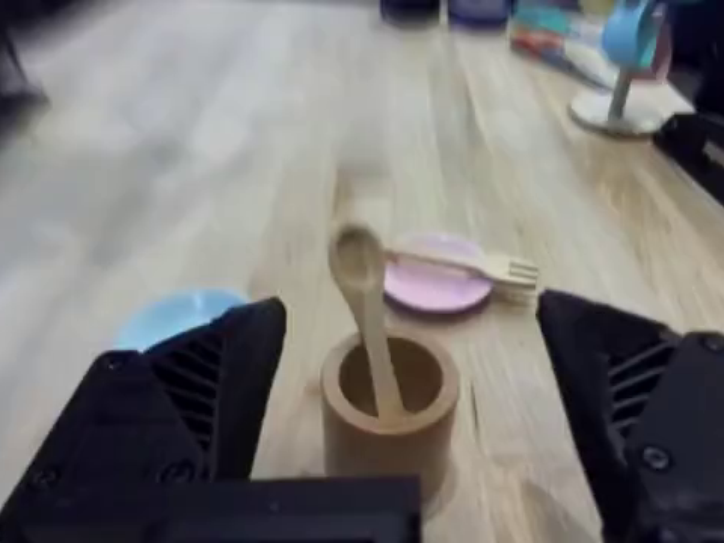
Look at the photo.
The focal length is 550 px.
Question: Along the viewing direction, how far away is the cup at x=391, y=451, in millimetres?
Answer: 218 millimetres

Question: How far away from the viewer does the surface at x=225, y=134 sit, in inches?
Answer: 20.0 inches

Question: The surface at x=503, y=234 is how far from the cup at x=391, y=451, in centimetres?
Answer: 22.9 centimetres

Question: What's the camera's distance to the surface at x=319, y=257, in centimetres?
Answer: 37.9 centimetres

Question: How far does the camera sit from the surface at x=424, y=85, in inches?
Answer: 24.4 inches

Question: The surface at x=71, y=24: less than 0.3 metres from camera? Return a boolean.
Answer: false

